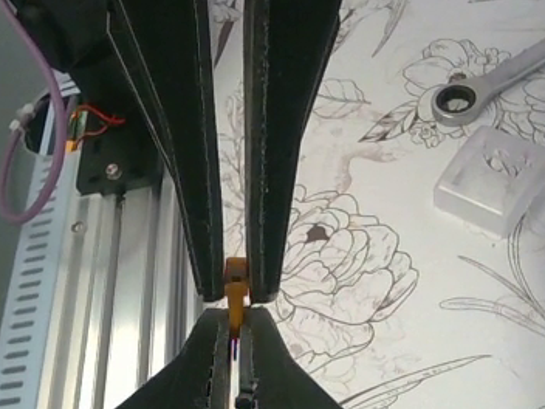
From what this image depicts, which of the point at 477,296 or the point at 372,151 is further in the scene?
the point at 372,151

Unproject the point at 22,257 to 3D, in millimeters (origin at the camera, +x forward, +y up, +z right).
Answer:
(453, -41, -191)

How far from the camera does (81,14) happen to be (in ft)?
1.48

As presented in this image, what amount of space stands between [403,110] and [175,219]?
0.598 feet

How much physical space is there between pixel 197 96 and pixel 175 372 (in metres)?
0.05

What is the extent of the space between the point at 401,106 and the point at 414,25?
8.6 centimetres

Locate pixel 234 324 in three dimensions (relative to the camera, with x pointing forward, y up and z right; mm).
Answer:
(125, -25, -8)

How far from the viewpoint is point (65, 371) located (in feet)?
1.27

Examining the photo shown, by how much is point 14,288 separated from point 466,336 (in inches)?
12.42

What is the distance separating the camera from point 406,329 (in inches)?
13.83

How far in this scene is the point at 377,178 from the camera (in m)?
0.42

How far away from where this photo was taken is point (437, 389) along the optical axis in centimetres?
32.7

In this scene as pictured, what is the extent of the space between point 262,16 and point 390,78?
37.9 cm

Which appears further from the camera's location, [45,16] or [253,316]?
[45,16]

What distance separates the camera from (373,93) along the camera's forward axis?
46.5 centimetres

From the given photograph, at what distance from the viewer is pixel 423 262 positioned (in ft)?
1.23

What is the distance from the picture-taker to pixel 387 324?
1.167 feet

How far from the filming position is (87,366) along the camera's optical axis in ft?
1.27

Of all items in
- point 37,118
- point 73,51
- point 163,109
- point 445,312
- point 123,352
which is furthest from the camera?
point 37,118

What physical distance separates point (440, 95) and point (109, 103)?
256 millimetres

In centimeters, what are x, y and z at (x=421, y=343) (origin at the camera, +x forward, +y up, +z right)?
(34.4, -7.9, 8.4)

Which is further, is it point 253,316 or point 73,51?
point 73,51

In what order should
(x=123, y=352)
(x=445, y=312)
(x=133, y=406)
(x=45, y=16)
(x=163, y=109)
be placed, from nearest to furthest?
(x=133, y=406), (x=163, y=109), (x=445, y=312), (x=123, y=352), (x=45, y=16)
